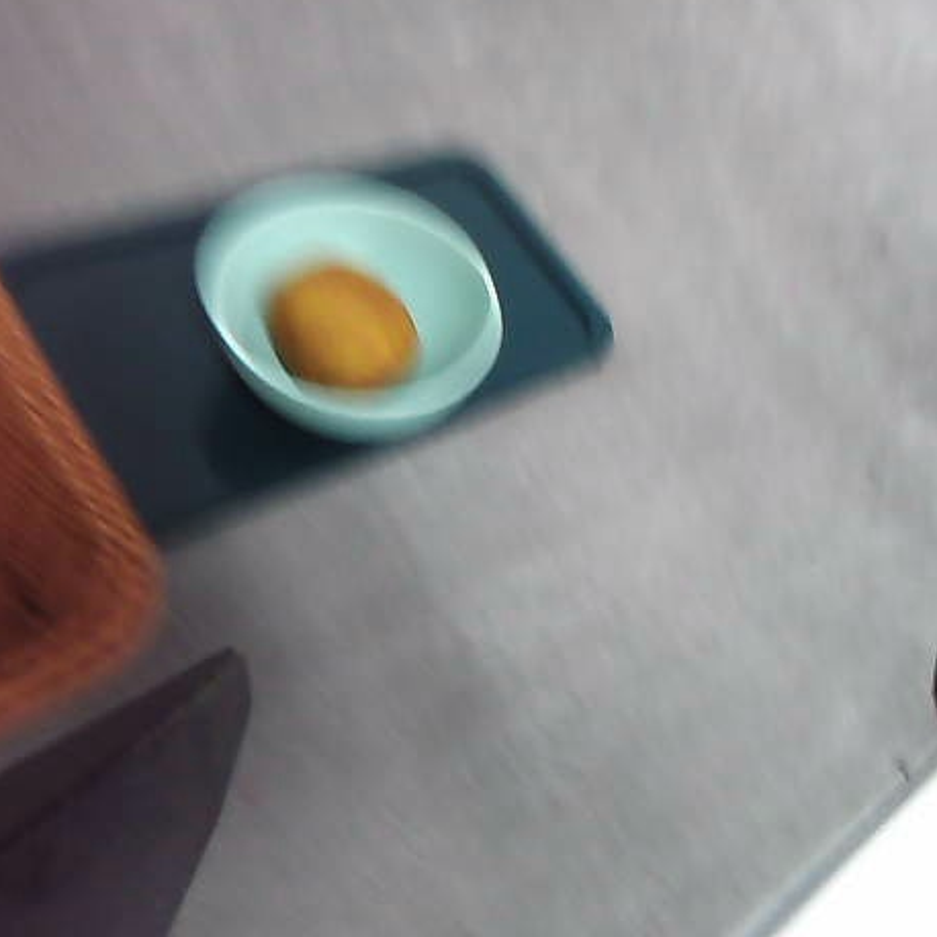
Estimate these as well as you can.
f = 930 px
**In which lateral direction, left or right, does the dark green tray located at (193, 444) sit relative to the gripper?**
Left

**Compute the depth of the dark green tray in camera coordinates.**
39.0 centimeters

